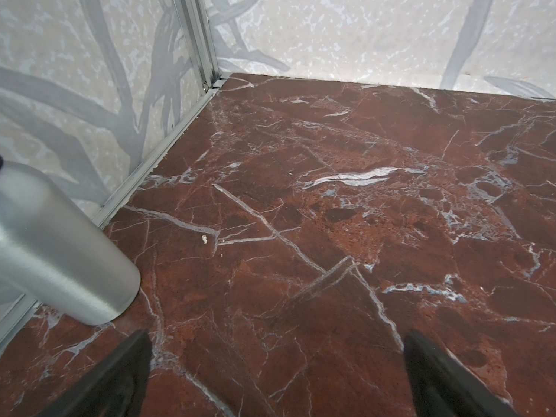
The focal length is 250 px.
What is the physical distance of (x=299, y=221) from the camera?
0.733ft

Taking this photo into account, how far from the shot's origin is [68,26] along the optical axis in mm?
249

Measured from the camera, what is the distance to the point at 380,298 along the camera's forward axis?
0.587 ft

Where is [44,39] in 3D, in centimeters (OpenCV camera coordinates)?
(-22.1, -15.0, 23.3)

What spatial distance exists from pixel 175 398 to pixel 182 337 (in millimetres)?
32

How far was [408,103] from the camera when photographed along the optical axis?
1.064 feet

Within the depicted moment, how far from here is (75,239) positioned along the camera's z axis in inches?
5.57

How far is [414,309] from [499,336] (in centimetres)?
5.0

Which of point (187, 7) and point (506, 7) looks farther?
point (187, 7)

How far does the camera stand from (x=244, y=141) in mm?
300

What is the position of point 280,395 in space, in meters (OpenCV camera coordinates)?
(0.001, 0.103, 0.150)

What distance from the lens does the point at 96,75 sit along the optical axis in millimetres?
283

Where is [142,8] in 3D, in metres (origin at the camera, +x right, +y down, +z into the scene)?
(-0.177, -0.244, 0.320)

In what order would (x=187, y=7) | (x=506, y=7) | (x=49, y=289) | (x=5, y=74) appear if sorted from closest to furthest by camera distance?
(x=49, y=289) < (x=5, y=74) < (x=506, y=7) < (x=187, y=7)

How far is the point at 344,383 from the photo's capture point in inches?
5.95

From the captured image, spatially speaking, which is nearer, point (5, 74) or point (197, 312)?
point (197, 312)

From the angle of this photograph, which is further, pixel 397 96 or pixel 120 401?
pixel 397 96

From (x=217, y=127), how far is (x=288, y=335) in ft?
0.82

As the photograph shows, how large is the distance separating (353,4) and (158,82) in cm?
29.6

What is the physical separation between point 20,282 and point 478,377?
0.26m

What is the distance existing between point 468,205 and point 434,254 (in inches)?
2.57

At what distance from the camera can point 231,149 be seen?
0.29 metres

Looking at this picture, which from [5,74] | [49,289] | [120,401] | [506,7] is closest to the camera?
[120,401]
